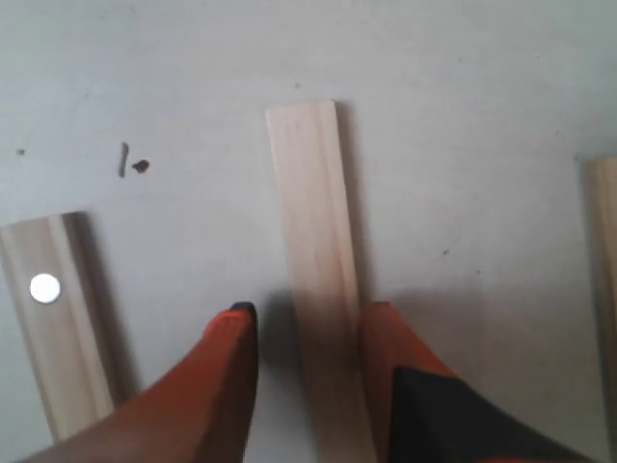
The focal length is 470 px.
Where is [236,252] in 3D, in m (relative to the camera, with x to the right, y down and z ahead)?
(-0.019, 0.011, 0.126)

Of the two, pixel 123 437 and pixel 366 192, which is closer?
pixel 123 437

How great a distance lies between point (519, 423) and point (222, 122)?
91mm

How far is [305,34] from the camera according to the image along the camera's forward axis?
12.1cm

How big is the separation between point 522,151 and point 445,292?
43 mm

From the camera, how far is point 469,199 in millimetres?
129

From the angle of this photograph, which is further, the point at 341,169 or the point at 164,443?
the point at 341,169

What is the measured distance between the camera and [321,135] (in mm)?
122

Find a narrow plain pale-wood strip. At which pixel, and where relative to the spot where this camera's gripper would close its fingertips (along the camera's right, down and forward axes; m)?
[310, 222], offset (-0.001, -0.029, 0.006)

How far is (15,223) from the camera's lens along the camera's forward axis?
120 millimetres

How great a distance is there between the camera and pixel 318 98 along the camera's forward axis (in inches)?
4.85

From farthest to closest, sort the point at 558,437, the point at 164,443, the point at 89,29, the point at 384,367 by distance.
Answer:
the point at 558,437 > the point at 89,29 > the point at 384,367 > the point at 164,443

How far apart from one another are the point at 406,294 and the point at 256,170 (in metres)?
0.05

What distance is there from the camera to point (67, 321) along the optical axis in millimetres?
123

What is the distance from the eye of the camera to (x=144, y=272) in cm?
12.4

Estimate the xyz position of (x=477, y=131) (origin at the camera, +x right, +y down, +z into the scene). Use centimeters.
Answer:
(4.5, -2.1, 12.7)

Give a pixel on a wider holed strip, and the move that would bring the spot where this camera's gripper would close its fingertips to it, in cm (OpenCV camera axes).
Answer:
[54,318], offset (-6.6, -0.4, 0.3)

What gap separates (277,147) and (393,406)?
0.07 meters

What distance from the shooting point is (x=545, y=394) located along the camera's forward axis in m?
0.14
